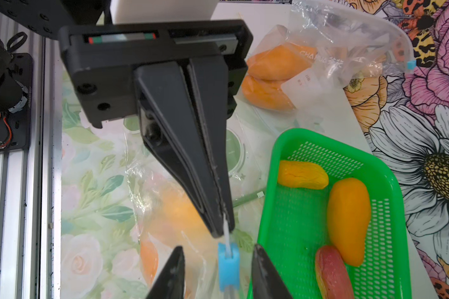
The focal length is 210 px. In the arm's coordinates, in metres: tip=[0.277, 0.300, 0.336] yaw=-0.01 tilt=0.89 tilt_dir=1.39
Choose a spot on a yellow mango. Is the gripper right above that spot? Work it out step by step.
Yellow mango: at (349, 206)
Where the gripper would land: (219, 254)
Gap right in the picture ≈ 0.315 m
Gap up in the picture ≈ 0.054 m
Picture right, in the arm's axes = (cos(yaw), sin(yaw)) = (cos(-0.01), sin(-0.01)) = (1.000, -0.010)
Picture up, in the arm's axes = (-sin(yaw), cos(yaw)) = (0.010, 1.000)
Move = gap right × picture right + gap up × picture up = 0.315 × (1.000, -0.010) + 0.054 × (0.010, 1.000) = (0.316, 0.051) m
Target = tip + move = (0.277, 0.300) + (0.316, 0.051) = (0.593, 0.351) m
Distance to move = √(0.316² + 0.051²) = 0.320 m
Lined up (within 0.02 m)? 0.320 ≥ 0.02, so no
